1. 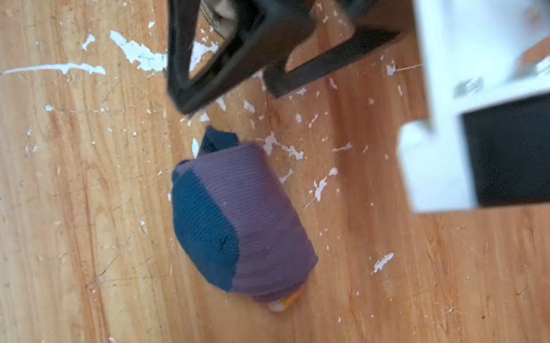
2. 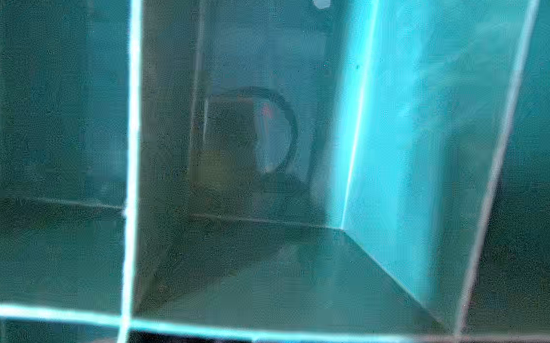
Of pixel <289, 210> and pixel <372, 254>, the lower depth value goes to pixel <372, 254>.
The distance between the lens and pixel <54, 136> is 112 millimeters.
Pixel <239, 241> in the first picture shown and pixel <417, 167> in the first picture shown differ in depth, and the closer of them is pixel <417, 167> in the first picture shown.
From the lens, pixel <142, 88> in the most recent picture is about 58 millimeters away.
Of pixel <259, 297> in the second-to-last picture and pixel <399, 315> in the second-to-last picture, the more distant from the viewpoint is pixel <399, 315> in the second-to-last picture.
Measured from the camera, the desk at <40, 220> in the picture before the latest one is 181 millimeters away.
